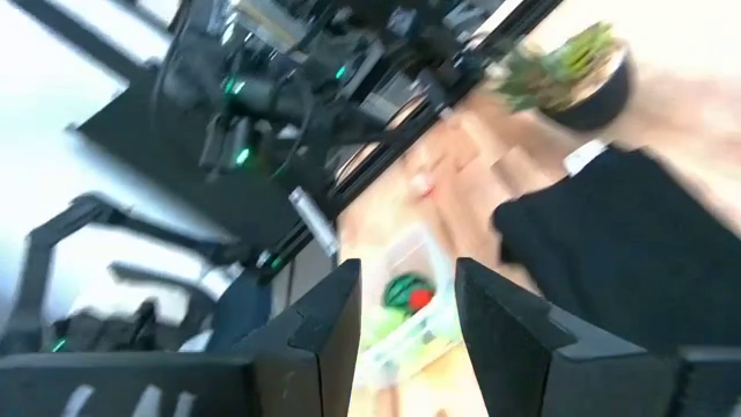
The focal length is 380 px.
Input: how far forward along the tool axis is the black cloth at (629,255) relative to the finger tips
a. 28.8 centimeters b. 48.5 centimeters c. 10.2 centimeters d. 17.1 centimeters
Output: d
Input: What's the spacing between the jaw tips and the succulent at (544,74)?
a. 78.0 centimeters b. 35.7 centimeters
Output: b
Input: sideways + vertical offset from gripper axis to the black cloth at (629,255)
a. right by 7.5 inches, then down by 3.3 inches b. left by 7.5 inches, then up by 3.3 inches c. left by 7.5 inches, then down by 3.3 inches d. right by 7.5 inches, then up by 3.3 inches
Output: a
